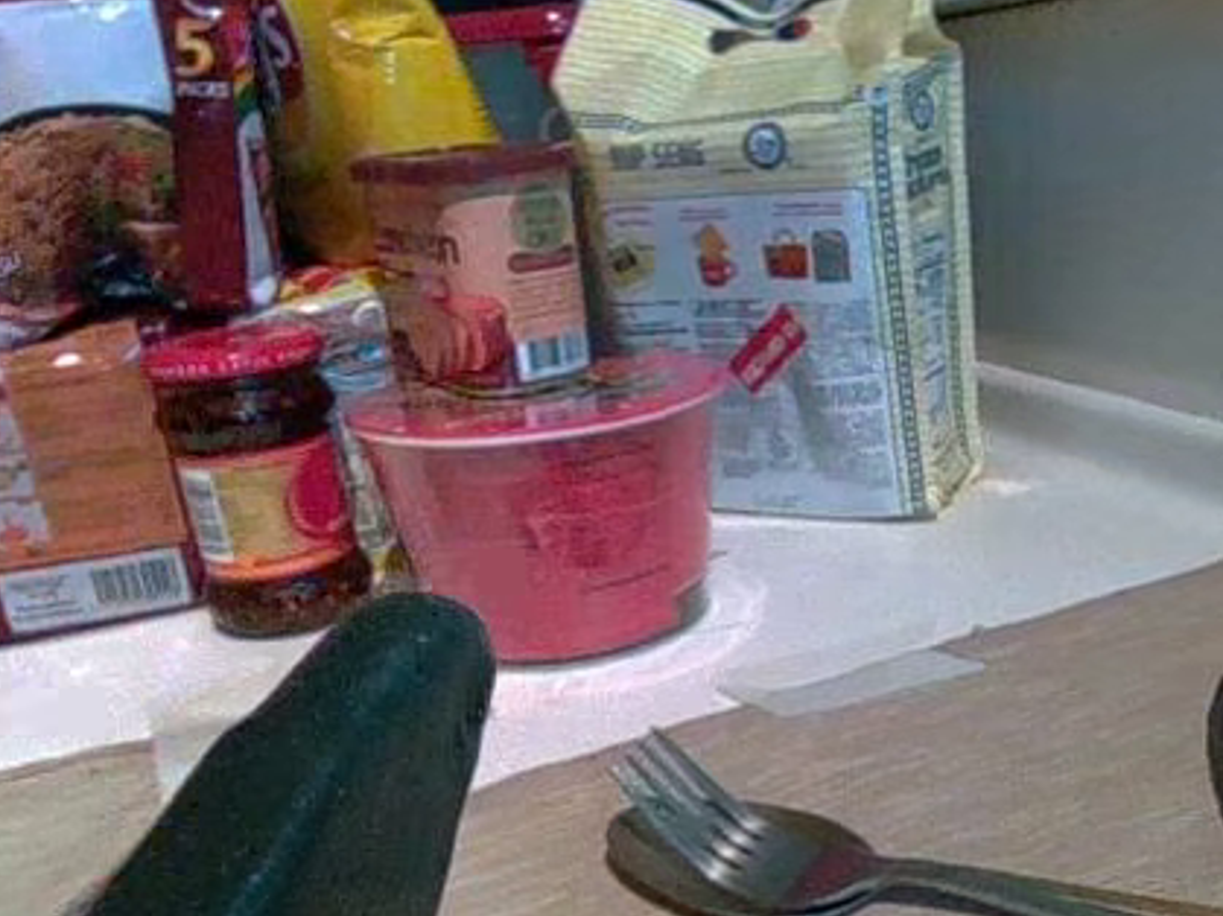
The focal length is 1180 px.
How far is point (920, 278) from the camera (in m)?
0.472
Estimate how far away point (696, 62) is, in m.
0.472
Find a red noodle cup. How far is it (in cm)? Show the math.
Location: (547, 509)
Opposite edges: (402, 535), (708, 493)
Size in the image = √((708 − 402)² + (535 − 493)²) = 309 px
True size ≈ 10.2 cm
Depth = focal length × true size ÷ size in the image = 1180 × 10.2 ÷ 309 = 39.0 cm
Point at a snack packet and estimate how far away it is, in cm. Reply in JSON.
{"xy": [774, 158], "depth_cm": 43.3}
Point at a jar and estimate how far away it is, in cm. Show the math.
Location: (243, 398)
Opposite edges: (228, 329), (290, 632)
Size in the image = √((290 − 228)² + (632 − 329)²) = 309 px
True size ≈ 11.1 cm
Depth = focal length × true size ÷ size in the image = 1180 × 11.1 ÷ 309 = 42.4 cm
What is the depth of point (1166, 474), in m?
0.495
